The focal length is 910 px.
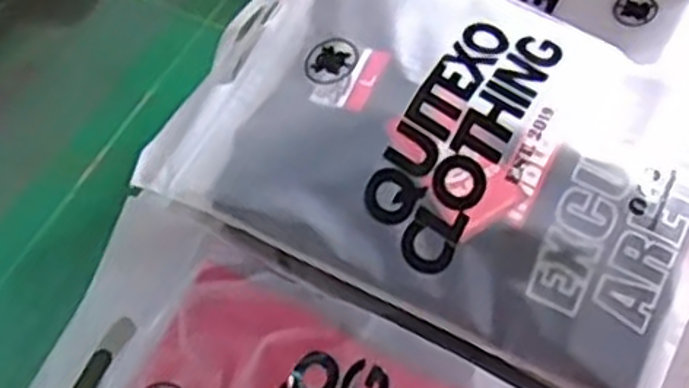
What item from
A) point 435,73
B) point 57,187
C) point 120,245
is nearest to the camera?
point 435,73

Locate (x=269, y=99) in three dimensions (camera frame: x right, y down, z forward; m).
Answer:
(-0.048, -0.061, 0.592)

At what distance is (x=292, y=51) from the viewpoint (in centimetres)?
61.1

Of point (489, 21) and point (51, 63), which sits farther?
point (51, 63)

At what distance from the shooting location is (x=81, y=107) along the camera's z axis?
78.4 centimetres

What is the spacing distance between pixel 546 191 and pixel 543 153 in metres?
0.02

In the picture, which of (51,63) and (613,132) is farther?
(51,63)

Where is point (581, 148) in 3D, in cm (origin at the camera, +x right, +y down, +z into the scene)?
(14.4, -2.8, 54.9)

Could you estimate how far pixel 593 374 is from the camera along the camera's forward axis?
51.1 centimetres

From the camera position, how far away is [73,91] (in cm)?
79.1

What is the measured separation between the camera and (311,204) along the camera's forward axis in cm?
56.1

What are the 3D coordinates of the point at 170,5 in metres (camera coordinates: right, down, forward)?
(-0.158, -0.172, 0.836)

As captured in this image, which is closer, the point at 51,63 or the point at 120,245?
the point at 120,245

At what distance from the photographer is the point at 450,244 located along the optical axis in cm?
53.9

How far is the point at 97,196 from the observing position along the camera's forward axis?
70.3cm

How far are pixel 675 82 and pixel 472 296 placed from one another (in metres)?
0.21

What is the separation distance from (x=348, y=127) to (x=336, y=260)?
0.08 meters

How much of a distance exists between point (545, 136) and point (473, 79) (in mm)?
60

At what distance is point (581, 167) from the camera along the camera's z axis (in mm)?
541

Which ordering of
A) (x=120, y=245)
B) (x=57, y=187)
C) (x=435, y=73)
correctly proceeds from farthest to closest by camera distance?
(x=57, y=187) → (x=120, y=245) → (x=435, y=73)

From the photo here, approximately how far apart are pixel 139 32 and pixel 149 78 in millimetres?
56

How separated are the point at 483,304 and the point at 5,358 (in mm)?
350

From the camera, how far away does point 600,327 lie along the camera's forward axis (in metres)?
0.52
